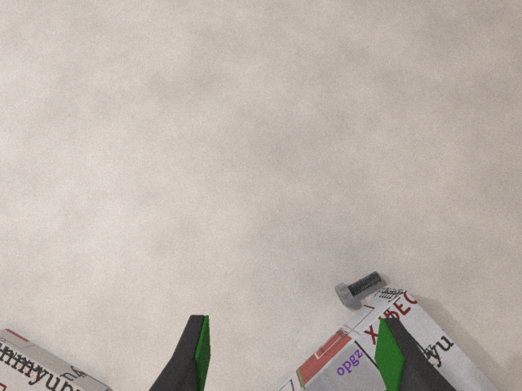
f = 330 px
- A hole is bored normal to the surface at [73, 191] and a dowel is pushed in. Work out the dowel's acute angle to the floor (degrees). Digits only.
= 90
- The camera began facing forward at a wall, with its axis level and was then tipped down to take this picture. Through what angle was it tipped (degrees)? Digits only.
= 76
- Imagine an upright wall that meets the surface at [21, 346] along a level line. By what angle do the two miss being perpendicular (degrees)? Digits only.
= 90
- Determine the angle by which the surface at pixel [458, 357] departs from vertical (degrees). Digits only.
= 90
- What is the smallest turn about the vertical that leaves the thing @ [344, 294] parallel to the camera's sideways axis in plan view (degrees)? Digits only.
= 27
